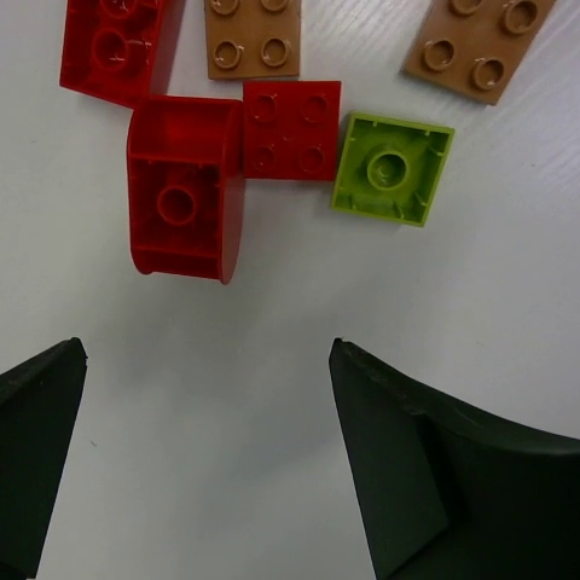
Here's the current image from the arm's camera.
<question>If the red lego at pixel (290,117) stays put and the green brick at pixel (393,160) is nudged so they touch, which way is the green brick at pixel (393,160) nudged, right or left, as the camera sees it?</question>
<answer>left</answer>
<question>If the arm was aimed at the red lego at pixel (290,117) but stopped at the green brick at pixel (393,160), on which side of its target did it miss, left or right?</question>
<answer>right</answer>
